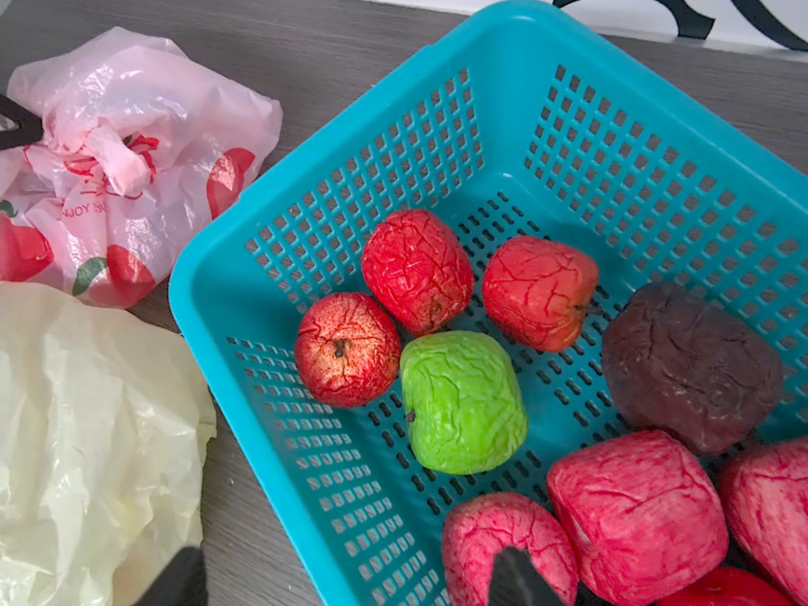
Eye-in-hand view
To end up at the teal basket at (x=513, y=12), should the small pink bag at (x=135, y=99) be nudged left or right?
right
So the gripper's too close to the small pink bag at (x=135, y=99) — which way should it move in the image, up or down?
down
